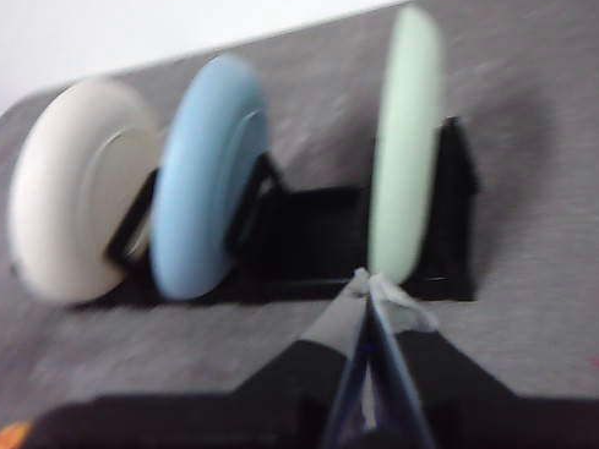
Q1. How far apart sideways are the gripper tips and the green plate at (403, 136), and in what direction?
A1. 1.9 cm right

Q2. need to line the fingers up with the yellow plate at (80, 191), which way, left or right?
A2. left

